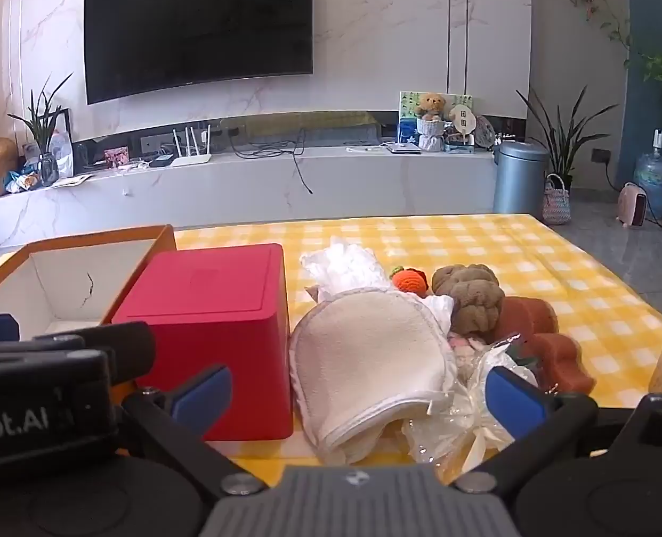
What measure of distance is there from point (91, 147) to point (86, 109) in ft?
0.692

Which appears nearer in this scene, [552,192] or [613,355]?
[613,355]

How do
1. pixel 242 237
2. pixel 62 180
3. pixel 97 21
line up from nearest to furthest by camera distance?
pixel 242 237 → pixel 97 21 → pixel 62 180

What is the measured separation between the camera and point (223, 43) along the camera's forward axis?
1.546 metres

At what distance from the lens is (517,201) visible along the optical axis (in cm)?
160.6

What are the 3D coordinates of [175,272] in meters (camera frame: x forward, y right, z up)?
(0.289, -0.119, -0.003)

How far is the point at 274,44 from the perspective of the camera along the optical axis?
1.567 meters

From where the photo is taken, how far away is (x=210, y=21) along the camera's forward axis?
1492 millimetres

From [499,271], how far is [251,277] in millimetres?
358

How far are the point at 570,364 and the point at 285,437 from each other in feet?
0.719

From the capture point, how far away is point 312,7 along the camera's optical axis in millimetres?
1493

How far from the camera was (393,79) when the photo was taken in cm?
175.5

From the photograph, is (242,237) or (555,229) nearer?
(242,237)

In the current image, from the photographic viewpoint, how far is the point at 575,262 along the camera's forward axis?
1.688 feet

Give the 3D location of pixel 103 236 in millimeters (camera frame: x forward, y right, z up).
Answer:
(382, -246, 35)

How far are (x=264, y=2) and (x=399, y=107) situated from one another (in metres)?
0.828

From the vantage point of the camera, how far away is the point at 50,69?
1.555 meters

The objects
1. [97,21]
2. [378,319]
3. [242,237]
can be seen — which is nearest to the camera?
[378,319]

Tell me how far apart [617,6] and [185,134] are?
255.0 centimetres

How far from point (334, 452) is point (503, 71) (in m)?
2.073

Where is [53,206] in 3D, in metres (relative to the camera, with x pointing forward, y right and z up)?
(1.670, -1.426, 0.320)

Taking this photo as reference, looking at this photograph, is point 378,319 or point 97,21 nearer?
point 378,319

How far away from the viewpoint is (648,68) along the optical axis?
158.9 cm
